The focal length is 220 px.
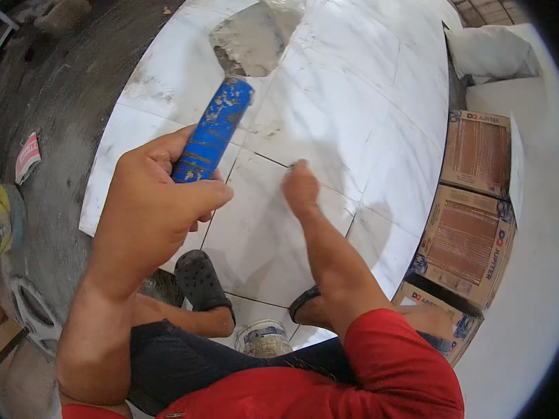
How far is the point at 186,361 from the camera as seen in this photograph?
8.95 inches

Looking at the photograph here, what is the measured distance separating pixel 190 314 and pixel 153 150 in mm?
362

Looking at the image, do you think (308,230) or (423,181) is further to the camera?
(423,181)

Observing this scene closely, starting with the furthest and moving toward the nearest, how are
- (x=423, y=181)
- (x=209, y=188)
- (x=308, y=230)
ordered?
(x=423, y=181) > (x=308, y=230) > (x=209, y=188)

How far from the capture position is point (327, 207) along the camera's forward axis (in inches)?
24.94

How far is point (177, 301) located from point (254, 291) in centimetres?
25.6

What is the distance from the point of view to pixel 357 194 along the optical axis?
25.63 inches

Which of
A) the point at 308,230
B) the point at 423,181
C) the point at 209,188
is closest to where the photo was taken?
the point at 209,188

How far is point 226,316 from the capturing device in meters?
0.523

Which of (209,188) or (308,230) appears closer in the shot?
(209,188)

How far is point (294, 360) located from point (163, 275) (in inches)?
17.98

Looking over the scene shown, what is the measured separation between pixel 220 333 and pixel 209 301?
9.5 cm

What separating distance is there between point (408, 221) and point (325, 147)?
0.454m

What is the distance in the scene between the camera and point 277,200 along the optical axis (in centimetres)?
58.5

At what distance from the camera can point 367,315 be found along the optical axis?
0.765 feet

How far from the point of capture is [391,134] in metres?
0.664

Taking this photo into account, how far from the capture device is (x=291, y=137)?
57.4 cm

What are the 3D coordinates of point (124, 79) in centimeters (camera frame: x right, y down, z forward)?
(-45.0, -39.4, 43.1)

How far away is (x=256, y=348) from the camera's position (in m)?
0.521

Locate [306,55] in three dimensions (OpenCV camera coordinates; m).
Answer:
(0.097, -0.473, 0.542)

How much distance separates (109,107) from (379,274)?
3.551 ft

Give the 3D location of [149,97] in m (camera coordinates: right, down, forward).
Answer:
(-0.344, -0.307, 0.448)
